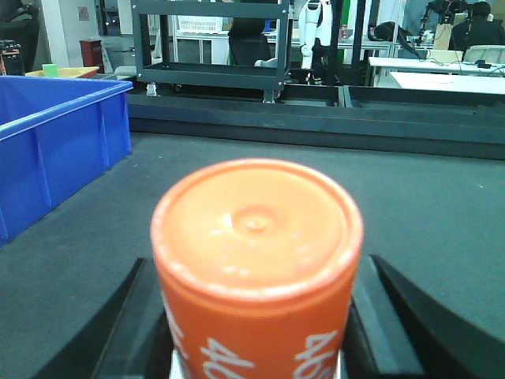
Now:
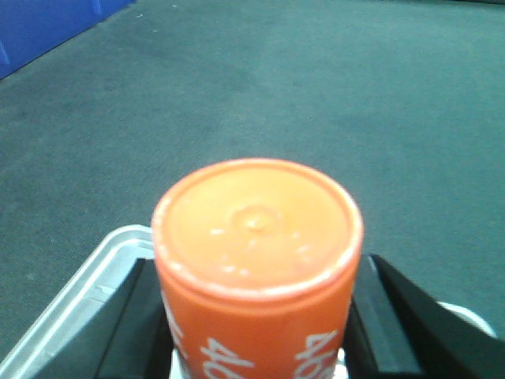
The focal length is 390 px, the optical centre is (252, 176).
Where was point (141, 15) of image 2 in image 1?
[136, 165]
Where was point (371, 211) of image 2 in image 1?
hidden
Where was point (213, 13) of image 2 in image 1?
[188, 161]
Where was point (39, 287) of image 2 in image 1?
hidden
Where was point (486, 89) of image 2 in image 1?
[366, 213]
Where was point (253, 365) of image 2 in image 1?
moved
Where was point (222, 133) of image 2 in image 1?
hidden
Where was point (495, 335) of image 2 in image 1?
hidden
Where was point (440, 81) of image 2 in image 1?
hidden
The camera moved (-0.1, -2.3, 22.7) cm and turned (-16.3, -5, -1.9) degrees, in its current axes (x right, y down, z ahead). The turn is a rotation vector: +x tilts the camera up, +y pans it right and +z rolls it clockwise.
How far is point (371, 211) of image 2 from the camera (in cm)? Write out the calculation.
In image 1: hidden, so can't triangulate
Depth ≈ 29.7 cm
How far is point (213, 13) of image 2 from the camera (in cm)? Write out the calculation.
In image 1: (188, 161)
Lens distortion: small
Corrected for the turn = (188, 161) rotated by (16.3, 5, 1.9) degrees = (223, 45)
Disparity in y = 45 - 13 = 32 px
Pixels from centre = 45 - 176 = -131 px
Depth = (focal length × move down - pixels from centre × move ahead) / disparity = (390 × (-2.3) - (-131) × 22.7) / 32 = (-897 - (-2973.7)) / 32 = 2076.7 / 32 = 64.9 cm
